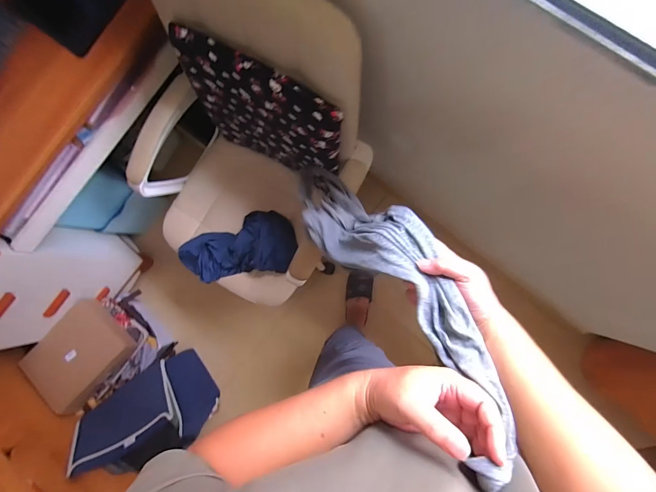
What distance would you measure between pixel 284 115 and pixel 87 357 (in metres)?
1.267

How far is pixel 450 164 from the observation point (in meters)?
1.254

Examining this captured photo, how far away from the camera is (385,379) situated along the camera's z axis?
0.338m

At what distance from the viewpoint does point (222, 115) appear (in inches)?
33.25

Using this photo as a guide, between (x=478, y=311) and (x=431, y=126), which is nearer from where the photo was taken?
(x=478, y=311)

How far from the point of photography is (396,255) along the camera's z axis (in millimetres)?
423

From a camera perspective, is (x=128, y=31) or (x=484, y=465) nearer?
(x=484, y=465)

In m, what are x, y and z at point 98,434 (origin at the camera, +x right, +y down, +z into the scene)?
(-0.863, 0.707, 1.205)

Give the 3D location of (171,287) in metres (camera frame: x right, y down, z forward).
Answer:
(-0.754, 0.199, 1.547)

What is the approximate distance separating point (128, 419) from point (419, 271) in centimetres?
141.4

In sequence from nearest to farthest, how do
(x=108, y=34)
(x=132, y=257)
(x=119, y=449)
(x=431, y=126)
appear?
(x=108, y=34) → (x=431, y=126) → (x=119, y=449) → (x=132, y=257)

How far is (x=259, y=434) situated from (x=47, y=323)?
1.328 m

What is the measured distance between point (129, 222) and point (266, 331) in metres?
0.799

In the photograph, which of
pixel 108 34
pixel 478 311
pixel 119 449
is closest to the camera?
pixel 478 311

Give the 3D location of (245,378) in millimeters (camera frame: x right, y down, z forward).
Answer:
(-392, 632, 1528)

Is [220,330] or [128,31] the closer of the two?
[128,31]

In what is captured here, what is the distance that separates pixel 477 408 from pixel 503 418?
0.91 inches

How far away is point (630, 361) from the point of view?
1074mm

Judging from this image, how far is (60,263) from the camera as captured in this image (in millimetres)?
1106

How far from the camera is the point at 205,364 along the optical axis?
1.531m

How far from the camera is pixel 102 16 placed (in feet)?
2.526

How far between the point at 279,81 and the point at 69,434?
1.499m

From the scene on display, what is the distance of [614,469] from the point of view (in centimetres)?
30.5
